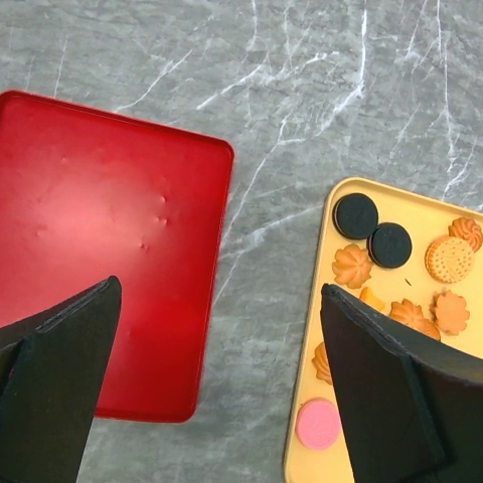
To place the orange-brown cookie located at x=450, y=257 at the orange flower cookie located at x=351, y=266, the robot would have to move it horizontally to the left in the image.
The yellow tray located at x=425, y=216 is placed, relative to the red tray located at x=90, y=195, to the right in this shot.
